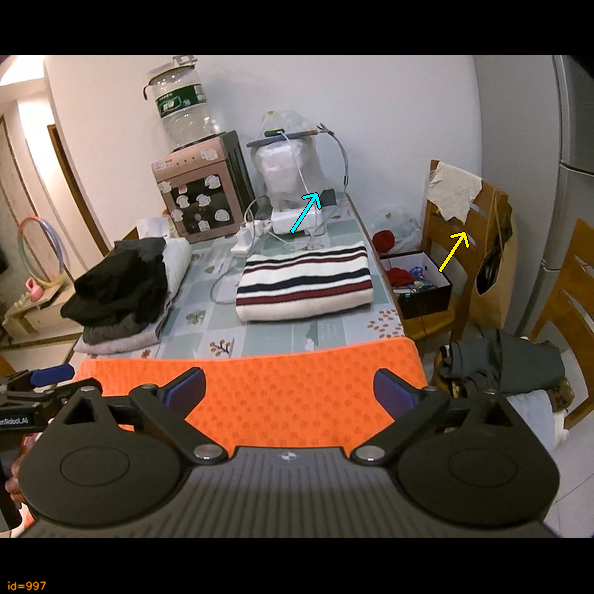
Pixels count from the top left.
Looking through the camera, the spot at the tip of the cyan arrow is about 789 millimetres away.
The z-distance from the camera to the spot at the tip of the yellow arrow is 830 millimetres.
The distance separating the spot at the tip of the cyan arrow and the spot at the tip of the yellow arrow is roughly 554 millimetres.
